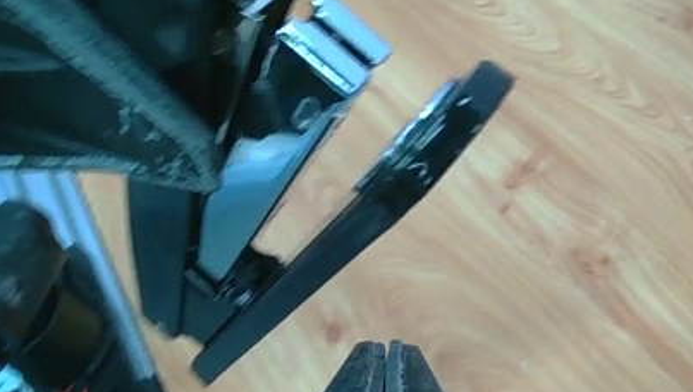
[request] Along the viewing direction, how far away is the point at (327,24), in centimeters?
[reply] 13.4 centimeters.
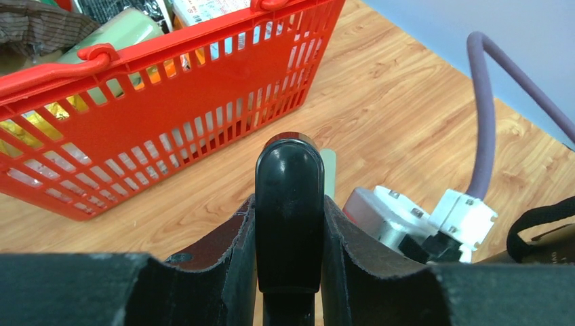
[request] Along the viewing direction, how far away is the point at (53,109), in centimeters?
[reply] 23.0 centimeters.
